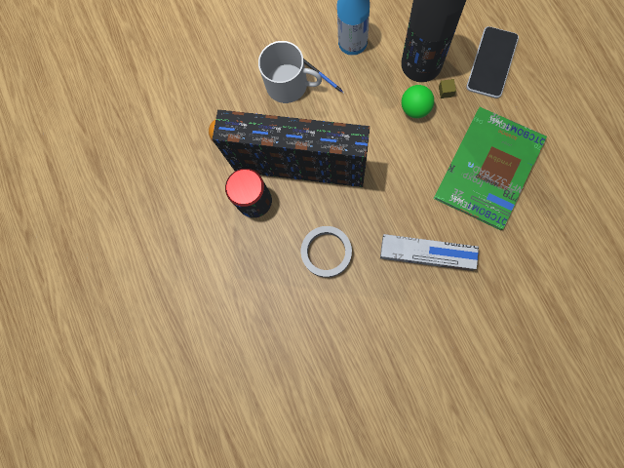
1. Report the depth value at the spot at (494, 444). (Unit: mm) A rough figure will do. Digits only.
933
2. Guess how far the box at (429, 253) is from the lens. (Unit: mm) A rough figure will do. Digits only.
974
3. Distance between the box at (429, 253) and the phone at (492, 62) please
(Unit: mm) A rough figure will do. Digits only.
435
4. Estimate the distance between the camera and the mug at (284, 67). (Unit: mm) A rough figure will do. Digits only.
1098
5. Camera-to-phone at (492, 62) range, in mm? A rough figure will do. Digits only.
1062
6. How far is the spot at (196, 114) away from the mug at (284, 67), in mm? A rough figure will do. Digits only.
217
